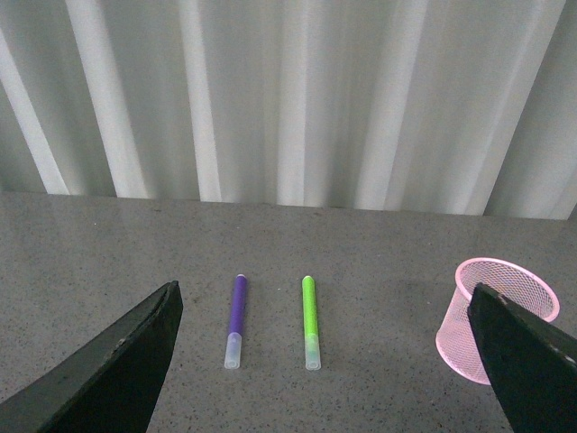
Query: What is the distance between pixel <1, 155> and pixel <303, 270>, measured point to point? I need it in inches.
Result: ~24.1 in
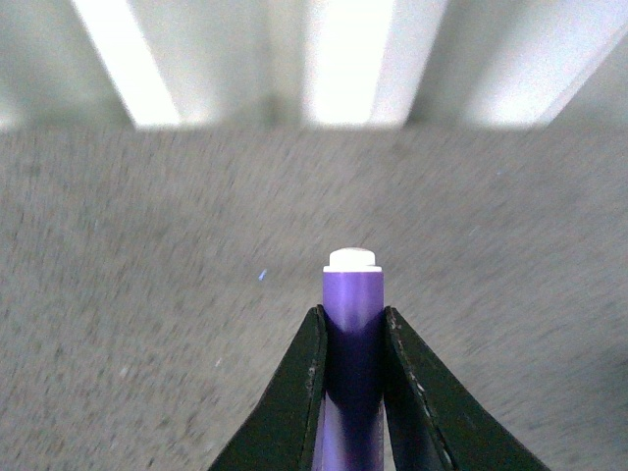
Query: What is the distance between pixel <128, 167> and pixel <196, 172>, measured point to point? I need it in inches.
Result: ~2.1 in
